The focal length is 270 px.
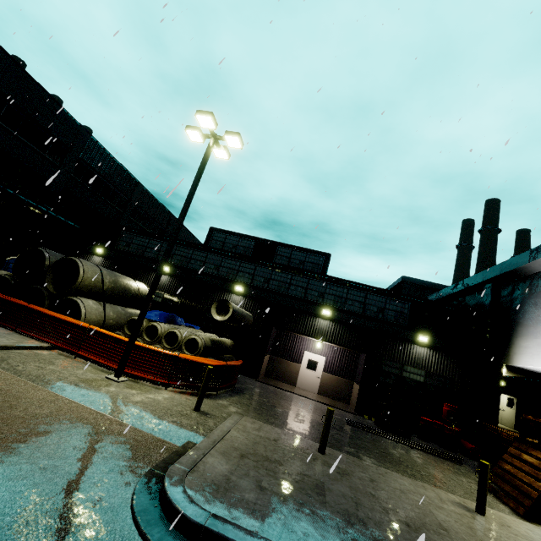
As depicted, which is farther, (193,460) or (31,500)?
(193,460)

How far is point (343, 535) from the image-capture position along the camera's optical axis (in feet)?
14.3

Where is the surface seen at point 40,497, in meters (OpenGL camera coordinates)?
(-3.13, -3.08, -3.67)

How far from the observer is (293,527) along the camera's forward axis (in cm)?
418

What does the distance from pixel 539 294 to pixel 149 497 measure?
1866 cm

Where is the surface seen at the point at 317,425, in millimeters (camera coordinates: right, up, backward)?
(1893, -6259, -10914)

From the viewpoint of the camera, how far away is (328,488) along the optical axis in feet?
18.9

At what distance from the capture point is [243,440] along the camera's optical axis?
270 inches

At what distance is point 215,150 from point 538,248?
645 inches

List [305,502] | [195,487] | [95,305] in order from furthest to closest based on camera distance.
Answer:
[95,305]
[305,502]
[195,487]

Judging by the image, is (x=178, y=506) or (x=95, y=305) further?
(x=95, y=305)

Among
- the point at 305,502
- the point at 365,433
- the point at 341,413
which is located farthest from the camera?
the point at 341,413

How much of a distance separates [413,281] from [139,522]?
129 ft

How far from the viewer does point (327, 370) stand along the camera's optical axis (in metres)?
18.6

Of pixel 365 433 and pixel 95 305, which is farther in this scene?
pixel 95 305

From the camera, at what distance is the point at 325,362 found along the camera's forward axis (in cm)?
1880

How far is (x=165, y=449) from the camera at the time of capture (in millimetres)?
5863

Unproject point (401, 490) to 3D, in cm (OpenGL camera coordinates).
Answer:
(329, -551, -677)

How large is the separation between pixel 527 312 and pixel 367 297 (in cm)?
810

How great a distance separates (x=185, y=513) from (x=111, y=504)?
1137mm

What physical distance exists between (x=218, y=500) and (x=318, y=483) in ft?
8.45

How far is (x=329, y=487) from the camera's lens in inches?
229

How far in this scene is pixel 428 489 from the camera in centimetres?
734
